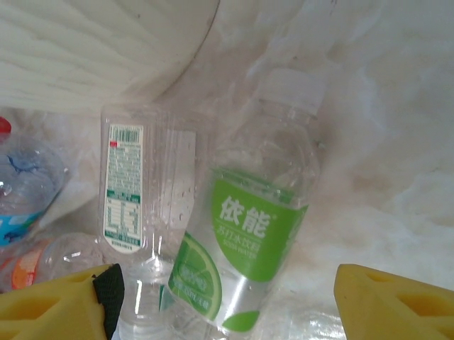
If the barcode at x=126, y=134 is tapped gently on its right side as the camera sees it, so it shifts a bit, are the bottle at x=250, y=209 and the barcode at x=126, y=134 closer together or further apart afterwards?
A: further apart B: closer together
A
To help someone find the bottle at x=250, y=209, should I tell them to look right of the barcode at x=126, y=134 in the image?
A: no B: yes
B
